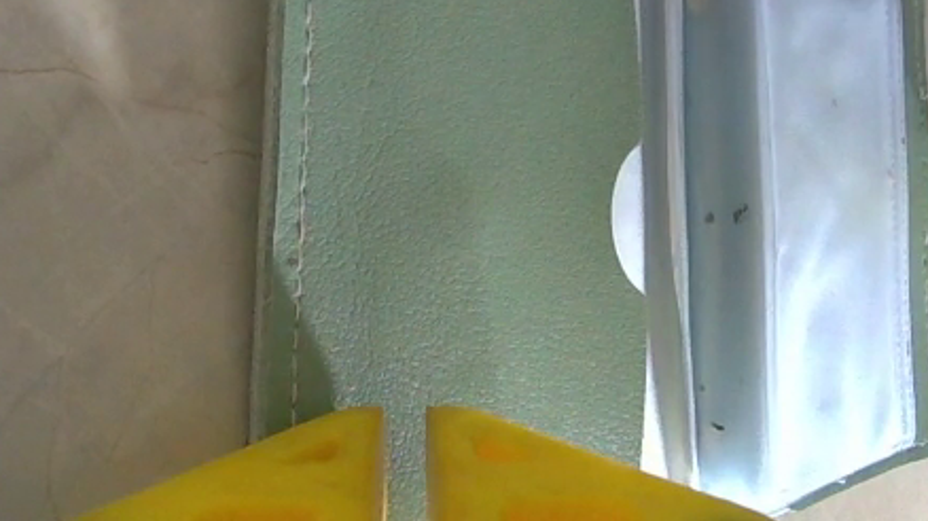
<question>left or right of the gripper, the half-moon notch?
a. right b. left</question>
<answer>a</answer>
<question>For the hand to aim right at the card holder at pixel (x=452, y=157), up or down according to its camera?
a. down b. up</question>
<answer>b</answer>
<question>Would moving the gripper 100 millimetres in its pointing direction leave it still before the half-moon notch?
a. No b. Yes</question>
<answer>a</answer>
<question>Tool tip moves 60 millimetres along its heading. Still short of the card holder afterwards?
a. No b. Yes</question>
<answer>a</answer>
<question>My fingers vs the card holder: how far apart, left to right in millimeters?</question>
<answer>6 millimetres right.</answer>
